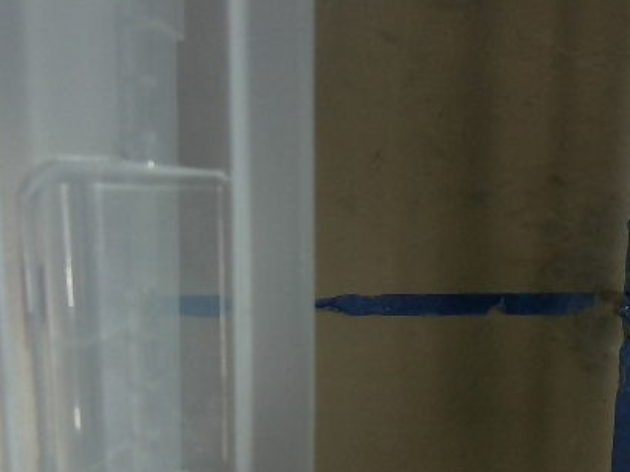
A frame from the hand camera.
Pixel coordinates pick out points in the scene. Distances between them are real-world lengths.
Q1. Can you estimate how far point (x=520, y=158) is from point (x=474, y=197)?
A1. 26 millimetres

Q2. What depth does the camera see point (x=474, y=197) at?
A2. 307 millimetres

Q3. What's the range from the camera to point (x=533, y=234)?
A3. 307 millimetres

